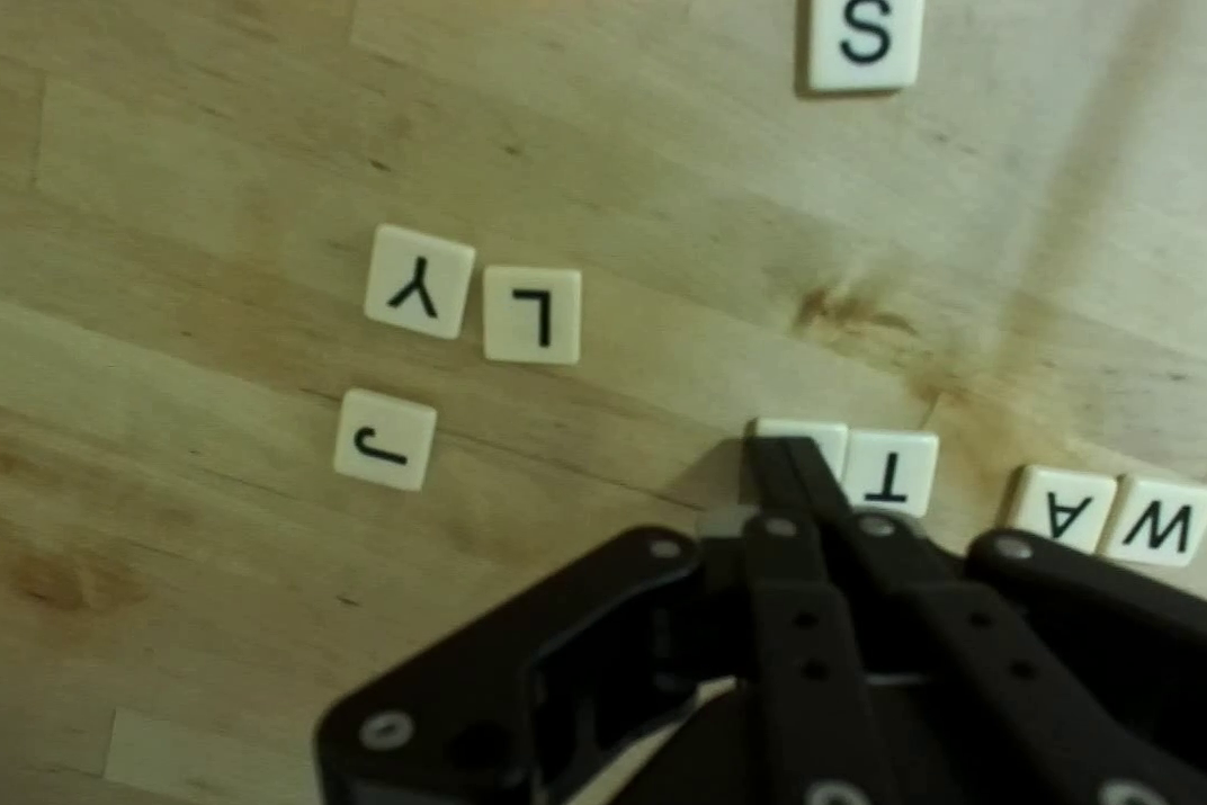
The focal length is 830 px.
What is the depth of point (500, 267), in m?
0.159
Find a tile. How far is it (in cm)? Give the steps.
Pixel: (533, 296)
Endpoints: (484, 313), (581, 316)
Apparent span = sqrt((581 - 484)^2 + (316 - 313)^2) = 97 px
Physical span ≈ 1.9 cm
Distance = focal length * physical span / apparent span = 830 * 1.9 / 97 = 16.3 cm
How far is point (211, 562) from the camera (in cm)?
18.7
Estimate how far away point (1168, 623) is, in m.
0.103
